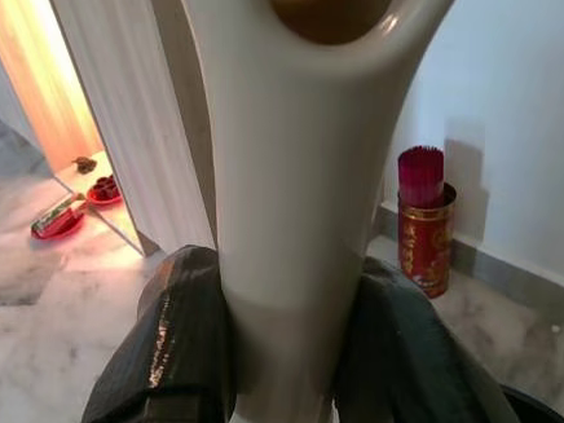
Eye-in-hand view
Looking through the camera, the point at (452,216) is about 974 mm away.
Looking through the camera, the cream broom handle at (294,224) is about 66 mm away.
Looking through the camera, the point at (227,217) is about 71 mm away.
